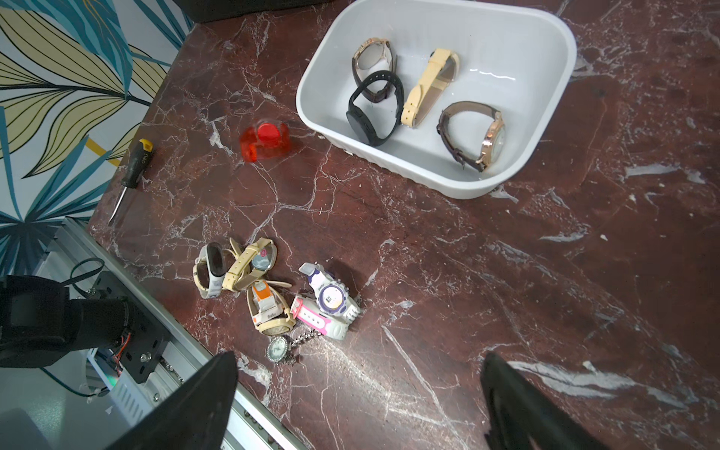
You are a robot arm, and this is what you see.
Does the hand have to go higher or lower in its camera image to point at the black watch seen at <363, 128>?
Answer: up
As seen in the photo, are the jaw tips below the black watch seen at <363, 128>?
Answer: yep
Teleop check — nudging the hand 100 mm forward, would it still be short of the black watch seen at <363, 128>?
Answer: yep
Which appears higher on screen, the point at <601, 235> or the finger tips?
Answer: the point at <601, 235>
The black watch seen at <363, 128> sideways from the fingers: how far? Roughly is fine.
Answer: right by 9 mm
